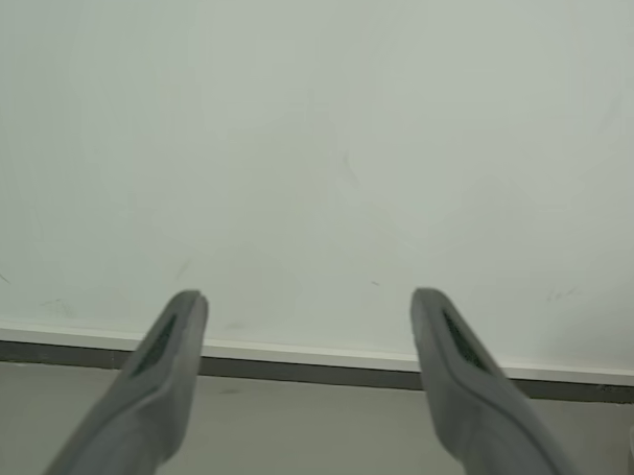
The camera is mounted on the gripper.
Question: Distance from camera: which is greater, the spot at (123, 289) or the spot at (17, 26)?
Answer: spot at (123, 289)

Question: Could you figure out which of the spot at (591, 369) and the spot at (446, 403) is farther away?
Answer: spot at (591, 369)

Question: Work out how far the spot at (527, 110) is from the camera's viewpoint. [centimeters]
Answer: 65.0

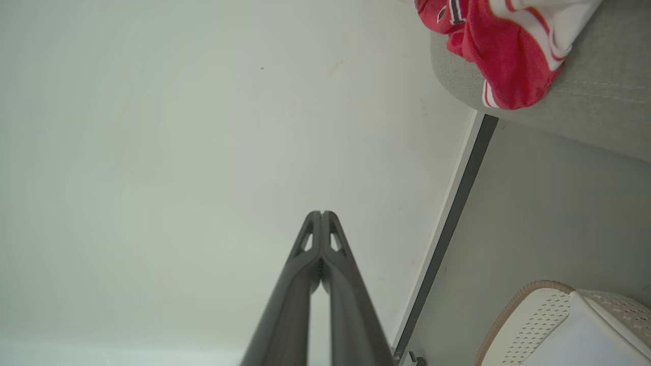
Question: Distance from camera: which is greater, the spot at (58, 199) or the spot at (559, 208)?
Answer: spot at (58, 199)

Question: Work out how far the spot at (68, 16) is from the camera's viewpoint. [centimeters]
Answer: 46.9

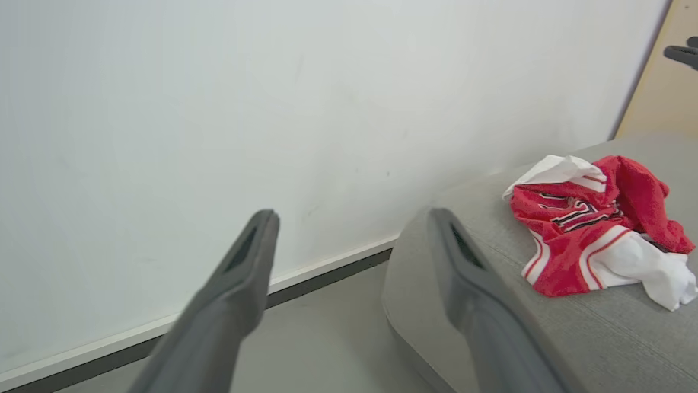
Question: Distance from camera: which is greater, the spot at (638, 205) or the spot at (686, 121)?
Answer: spot at (686, 121)

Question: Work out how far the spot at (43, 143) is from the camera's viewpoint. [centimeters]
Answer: 42.3

